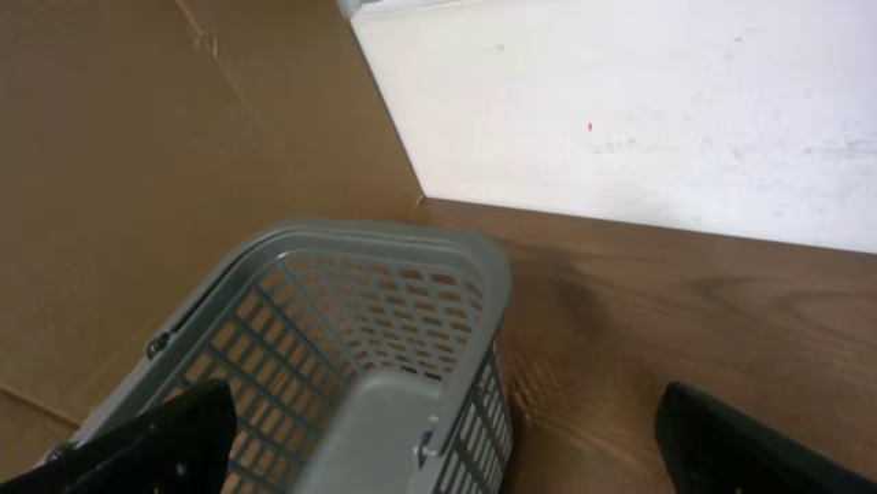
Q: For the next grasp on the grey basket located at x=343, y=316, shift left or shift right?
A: left
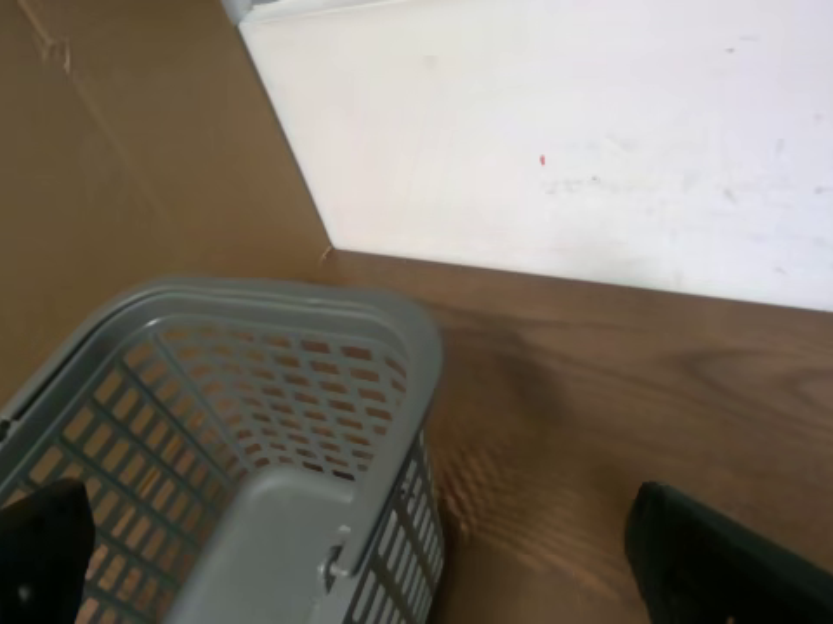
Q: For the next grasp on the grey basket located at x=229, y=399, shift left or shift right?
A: left
